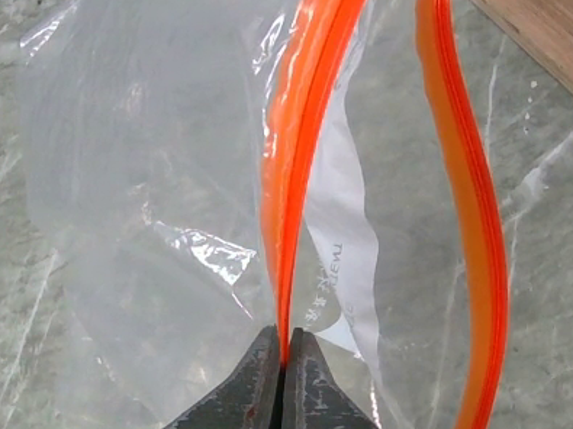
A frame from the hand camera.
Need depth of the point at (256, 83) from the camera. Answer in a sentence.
Looking through the camera, the point at (256, 83) is about 15.4 in away.
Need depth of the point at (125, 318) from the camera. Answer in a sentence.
Looking through the camera, the point at (125, 318) is about 14.2 in away.
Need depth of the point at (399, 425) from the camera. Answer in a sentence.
Looking through the camera, the point at (399, 425) is about 12.7 in away.
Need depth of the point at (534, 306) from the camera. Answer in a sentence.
Looking through the camera, the point at (534, 306) is about 12.9 in away.
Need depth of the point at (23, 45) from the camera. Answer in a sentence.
Looking through the camera, the point at (23, 45) is about 16.7 in away.
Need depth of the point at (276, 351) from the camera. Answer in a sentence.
Looking through the camera, the point at (276, 351) is about 4.9 in away.
